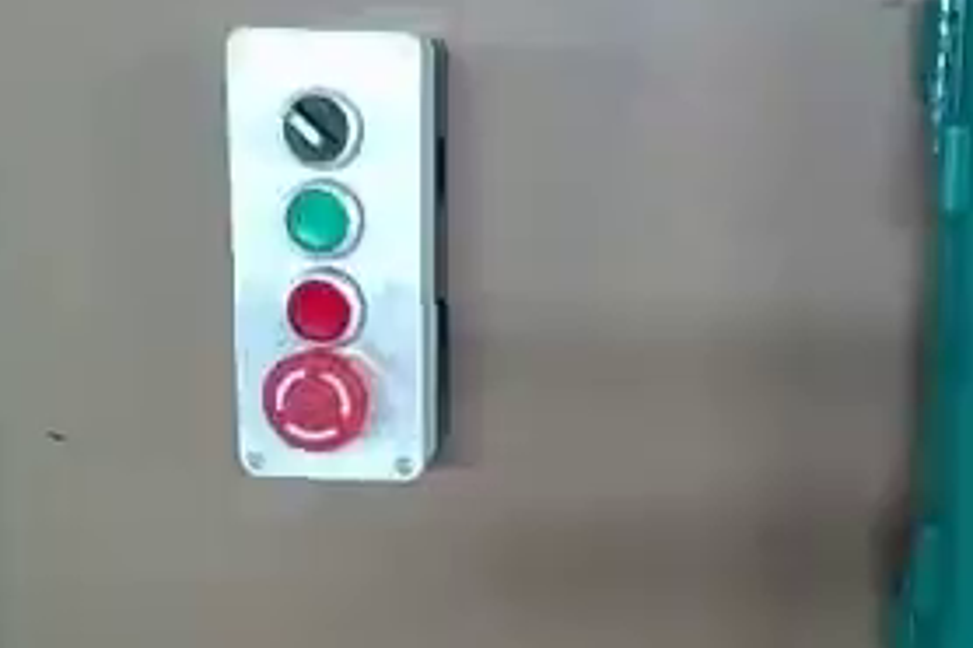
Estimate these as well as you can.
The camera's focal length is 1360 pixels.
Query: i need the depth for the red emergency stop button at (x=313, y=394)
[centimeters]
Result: roughly 50.1 centimeters
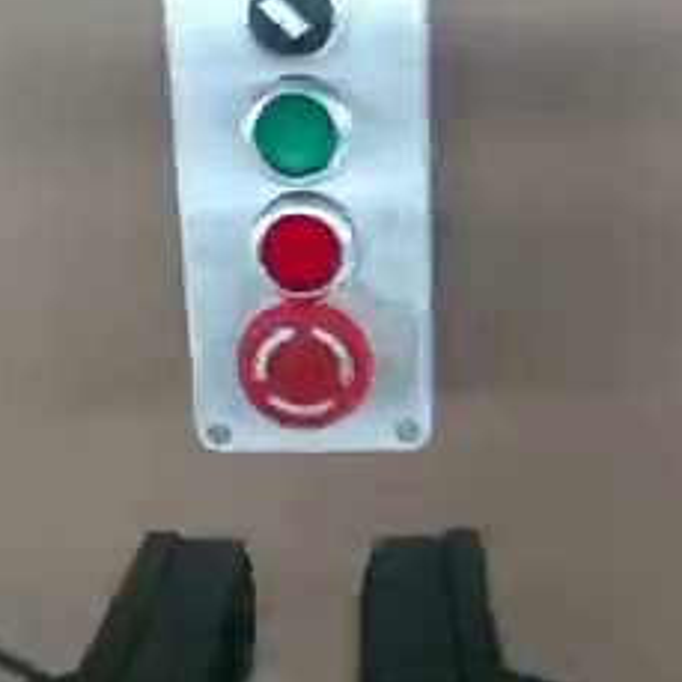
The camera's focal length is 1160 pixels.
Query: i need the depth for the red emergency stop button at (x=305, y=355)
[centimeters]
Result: roughly 32.4 centimeters
